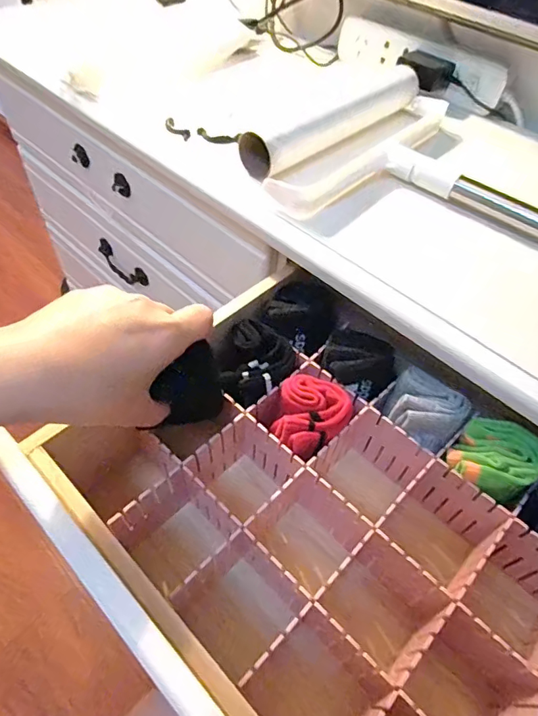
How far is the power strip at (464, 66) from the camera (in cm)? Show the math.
Endpoints: (340, 30), (502, 95)
Actual size: about 21.1 cm
Apparent size = sqrt((502 - 340)^2 + (95 - 30)^2) = 175 px
Focal length: about 460 px
Depth = focal length * actual size / apparent size = 460 * 21.1 / 175 = 55.5 cm
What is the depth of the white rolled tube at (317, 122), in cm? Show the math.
Endpoints: (239, 158), (411, 69)
Actual size: about 19.6 cm
Apparent size = sqrt((411 - 239)^2 + (158 - 69)^2) = 194 px
Depth = focal length * actual size / apparent size = 460 * 19.6 / 194 = 46.5 cm
